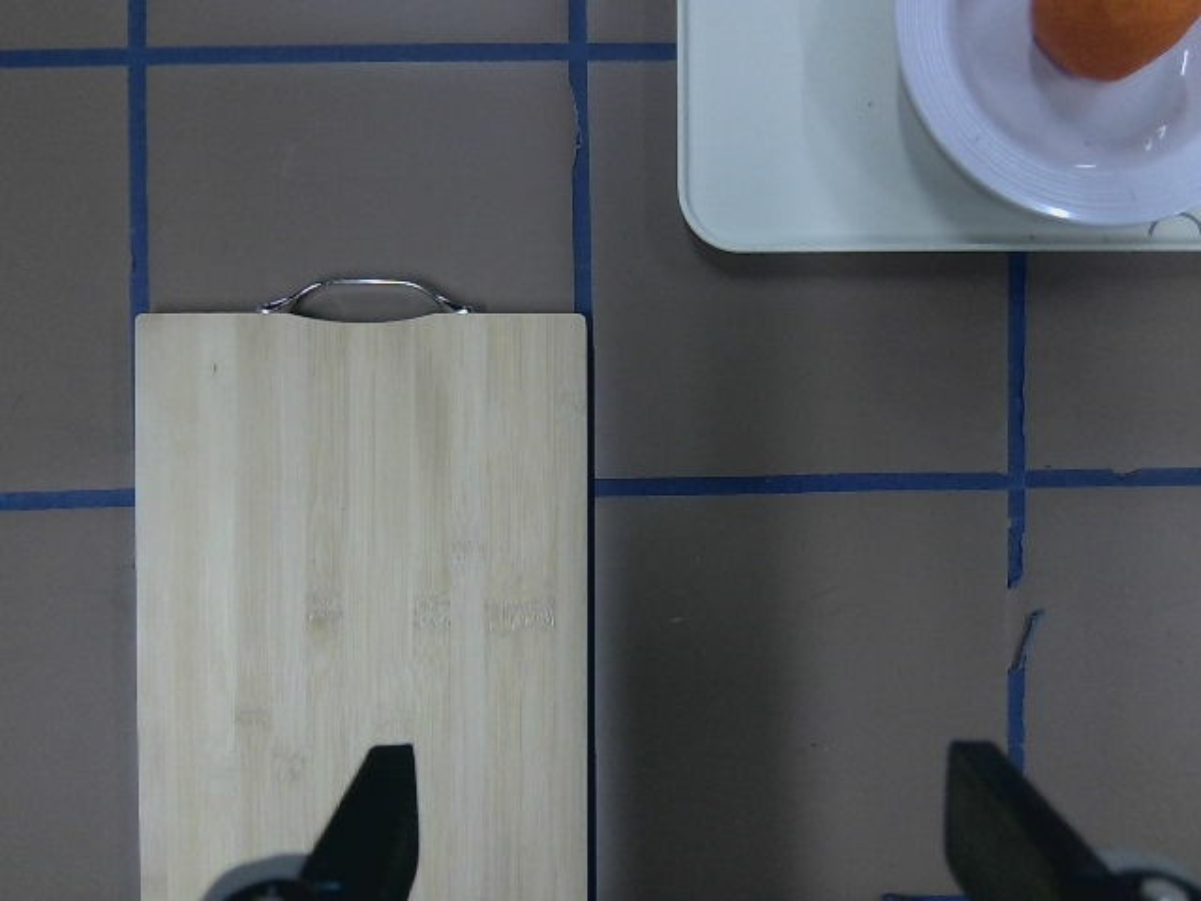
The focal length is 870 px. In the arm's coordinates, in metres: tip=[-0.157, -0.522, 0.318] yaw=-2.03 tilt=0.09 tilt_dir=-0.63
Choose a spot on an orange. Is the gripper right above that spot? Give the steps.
Orange: pixel (1102, 38)
Going straight down, the gripper lands at: (620, 549)
Error right in the image ≈ 0.240 m
Error up in the image ≈ 0.256 m
Image right, in the arm's axes = (cos(yaw), sin(yaw)) = (cos(-2.03), sin(-2.03)) = (-0.443, -0.896)
Image up, in the arm's axes = (-sin(yaw), cos(yaw)) = (0.896, -0.443)
Move = error right × image right + error up × image up = 0.240 × (-0.443, -0.896) + 0.256 × (0.896, -0.443) = (0.123, -0.328) m
Target = tip + move = (-0.157, -0.522) + (0.123, -0.328) = (-0.034, -0.850) m
Length of the move = √(0.123² + (-0.328)²) = 0.350 m
Lined up (within 0.02 m)? 0.350 ≥ 0.02, so no
